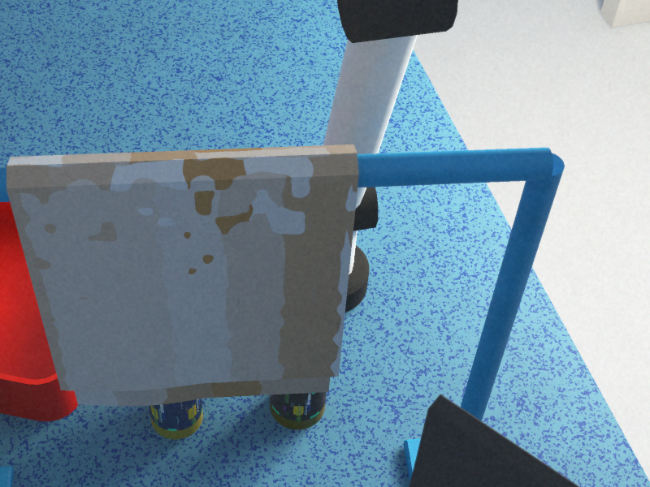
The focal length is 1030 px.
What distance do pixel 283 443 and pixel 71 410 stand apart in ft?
0.62

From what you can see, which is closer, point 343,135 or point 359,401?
point 343,135

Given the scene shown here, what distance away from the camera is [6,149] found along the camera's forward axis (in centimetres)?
111.0

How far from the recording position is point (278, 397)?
2.892 feet

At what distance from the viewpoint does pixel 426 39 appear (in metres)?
2.29

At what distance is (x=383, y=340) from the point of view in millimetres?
975

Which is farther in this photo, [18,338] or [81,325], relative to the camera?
[18,338]

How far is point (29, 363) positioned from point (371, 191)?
34.7 centimetres

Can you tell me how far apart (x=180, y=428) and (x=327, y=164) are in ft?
1.48

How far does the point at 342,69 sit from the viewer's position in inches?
28.49

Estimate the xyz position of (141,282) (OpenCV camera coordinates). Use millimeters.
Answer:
(-96, 20, 543)

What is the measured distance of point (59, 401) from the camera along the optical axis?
34.90 inches

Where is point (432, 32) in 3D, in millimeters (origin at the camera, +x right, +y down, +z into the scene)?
(68, -134, 653)

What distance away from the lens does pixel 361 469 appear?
0.89 meters

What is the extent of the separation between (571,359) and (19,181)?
63.0cm

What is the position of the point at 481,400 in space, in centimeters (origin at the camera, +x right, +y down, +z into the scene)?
(10.3, 10.4, 68.2)

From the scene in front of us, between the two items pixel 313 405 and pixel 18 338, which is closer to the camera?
pixel 313 405

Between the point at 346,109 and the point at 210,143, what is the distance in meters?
0.41

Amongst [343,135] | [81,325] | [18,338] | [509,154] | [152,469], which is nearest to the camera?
[509,154]

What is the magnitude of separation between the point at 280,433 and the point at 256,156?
45.9 centimetres

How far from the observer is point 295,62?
122.4cm

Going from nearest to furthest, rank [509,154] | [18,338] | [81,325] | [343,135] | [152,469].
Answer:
[509,154] < [81,325] < [343,135] < [152,469] < [18,338]

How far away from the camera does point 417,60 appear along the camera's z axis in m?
1.24
